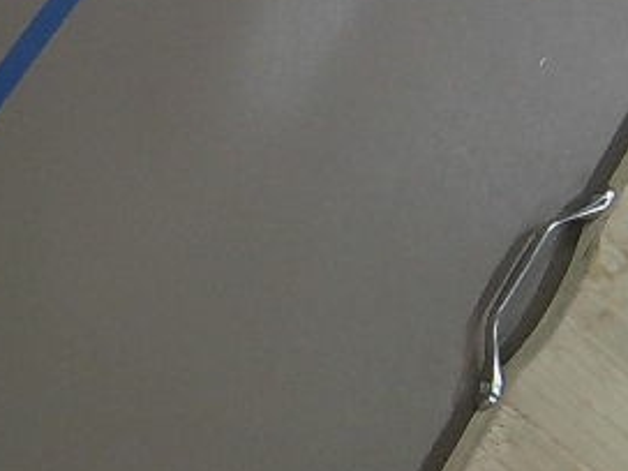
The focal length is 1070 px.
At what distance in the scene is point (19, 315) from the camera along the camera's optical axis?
395 mm

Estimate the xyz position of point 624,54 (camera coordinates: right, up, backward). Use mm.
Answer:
(143, 84, -531)

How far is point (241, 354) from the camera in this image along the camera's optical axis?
0.43 metres

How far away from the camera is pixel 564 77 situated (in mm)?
515

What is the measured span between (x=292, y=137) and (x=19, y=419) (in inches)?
6.37

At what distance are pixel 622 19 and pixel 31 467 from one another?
34.3cm

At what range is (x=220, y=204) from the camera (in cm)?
43.6

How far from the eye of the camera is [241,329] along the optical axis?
0.43m

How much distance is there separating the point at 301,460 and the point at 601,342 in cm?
14.3

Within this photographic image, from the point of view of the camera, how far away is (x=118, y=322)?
0.41m

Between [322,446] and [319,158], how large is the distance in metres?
0.12

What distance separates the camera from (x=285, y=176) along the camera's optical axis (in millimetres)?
450

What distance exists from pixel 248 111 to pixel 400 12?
8.8 cm

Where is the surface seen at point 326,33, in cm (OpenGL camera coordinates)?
(0.5, 8.6, -46.8)

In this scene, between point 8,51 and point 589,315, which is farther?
point 589,315

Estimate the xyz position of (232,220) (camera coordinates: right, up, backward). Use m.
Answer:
(-0.033, 0.006, -0.437)

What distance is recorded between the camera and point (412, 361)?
1.510ft

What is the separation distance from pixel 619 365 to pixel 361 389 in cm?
11.6

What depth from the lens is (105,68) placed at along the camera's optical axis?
0.42 meters
